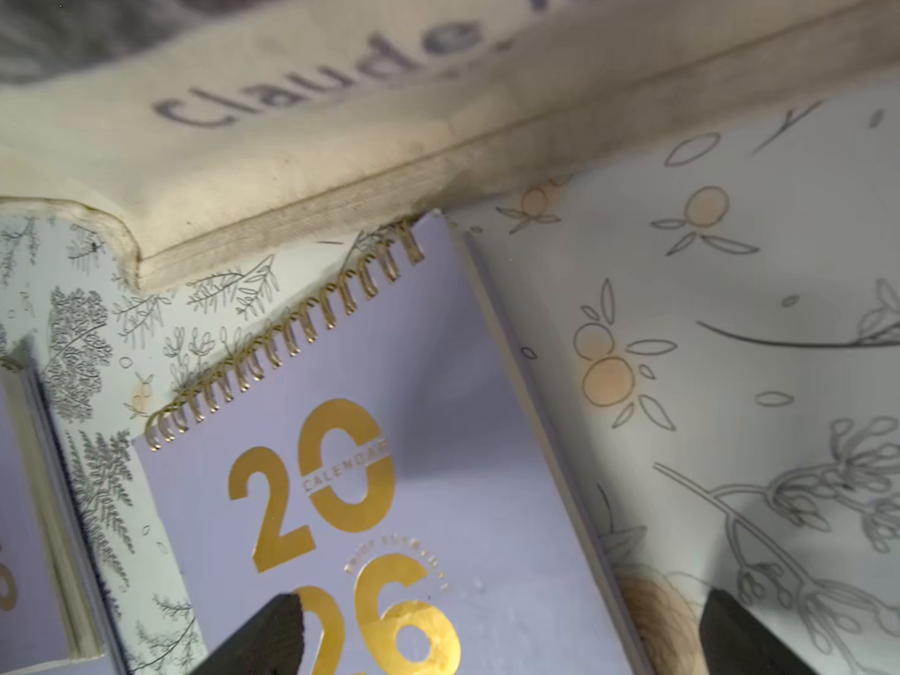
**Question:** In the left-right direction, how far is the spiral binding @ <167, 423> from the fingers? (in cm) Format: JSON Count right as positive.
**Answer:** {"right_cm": -12.2}

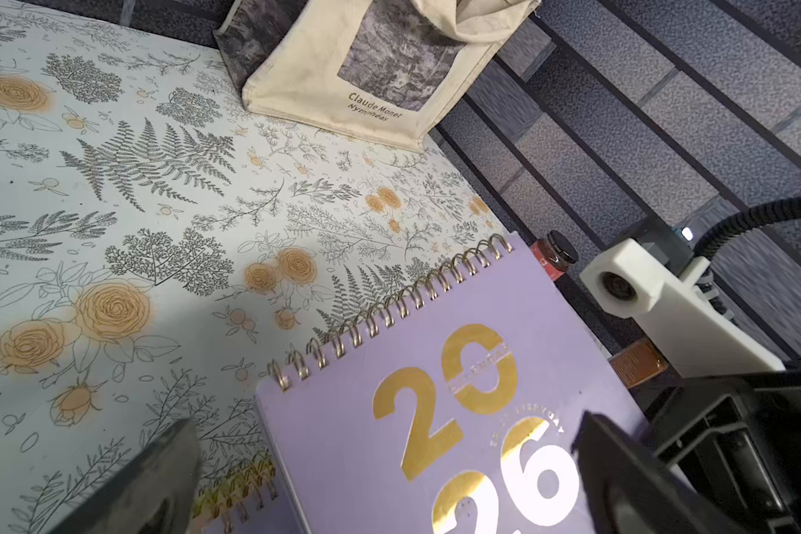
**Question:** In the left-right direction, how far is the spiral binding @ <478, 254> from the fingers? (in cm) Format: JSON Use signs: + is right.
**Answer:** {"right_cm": 4.8}

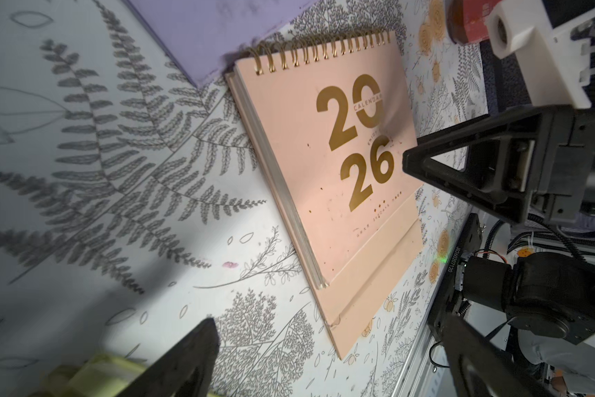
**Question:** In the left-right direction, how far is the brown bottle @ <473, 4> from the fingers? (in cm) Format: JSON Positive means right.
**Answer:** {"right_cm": 16.7}

